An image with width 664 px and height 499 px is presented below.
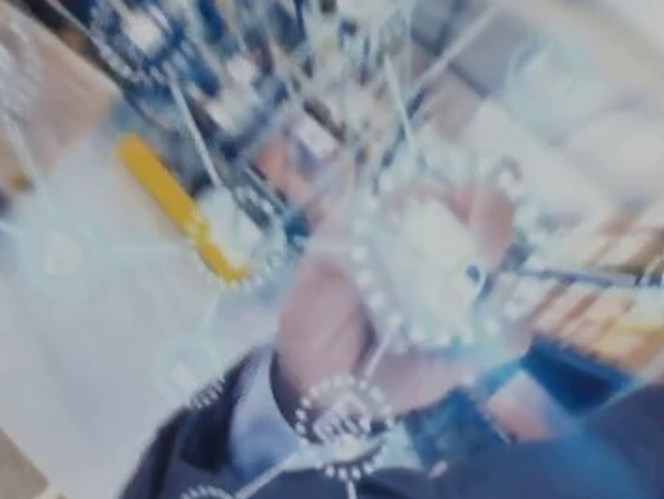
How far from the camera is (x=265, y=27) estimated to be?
217 millimetres

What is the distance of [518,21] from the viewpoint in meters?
0.209

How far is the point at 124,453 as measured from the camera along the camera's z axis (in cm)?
22.2

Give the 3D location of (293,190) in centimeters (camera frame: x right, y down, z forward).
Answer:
(-0.7, -1.1, 21.7)

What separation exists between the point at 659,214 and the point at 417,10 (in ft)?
0.191

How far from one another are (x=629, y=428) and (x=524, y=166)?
2.01 inches

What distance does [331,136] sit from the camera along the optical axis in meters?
0.215

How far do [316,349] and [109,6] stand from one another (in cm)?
7.8

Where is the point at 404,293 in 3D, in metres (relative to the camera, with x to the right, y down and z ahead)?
(0.014, 0.008, 0.214)

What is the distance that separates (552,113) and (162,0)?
78 millimetres

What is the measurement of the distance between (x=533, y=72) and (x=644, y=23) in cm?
2.1

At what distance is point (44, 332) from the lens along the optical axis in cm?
22.5

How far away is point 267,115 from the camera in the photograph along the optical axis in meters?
0.217

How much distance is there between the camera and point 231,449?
218 mm

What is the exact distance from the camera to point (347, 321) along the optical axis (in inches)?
8.47

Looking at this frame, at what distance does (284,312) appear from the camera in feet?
0.712

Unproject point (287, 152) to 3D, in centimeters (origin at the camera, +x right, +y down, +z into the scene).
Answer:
(-0.8, -1.8, 21.7)

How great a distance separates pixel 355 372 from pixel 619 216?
0.057m
